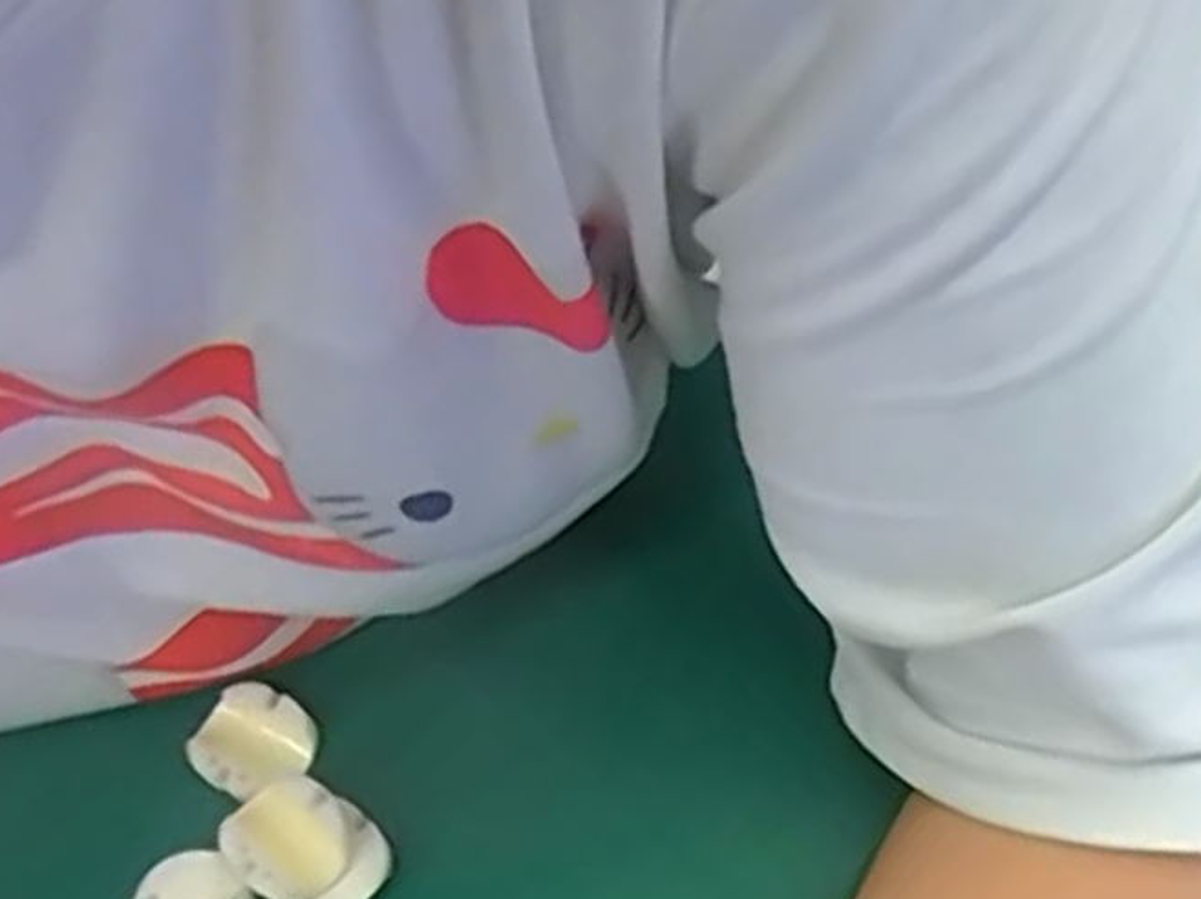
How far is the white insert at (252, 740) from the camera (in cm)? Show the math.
Opposite edges: (289, 695), (220, 791)
True size ~ 2.8 cm
Size in the image = sqrt((289 - 220)**2 + (791 - 695)**2) = 118 px
Focal length ~ 1320 px
Depth = focal length * true size / size in the image = 1320 * 2.8 / 118 = 31.3 cm
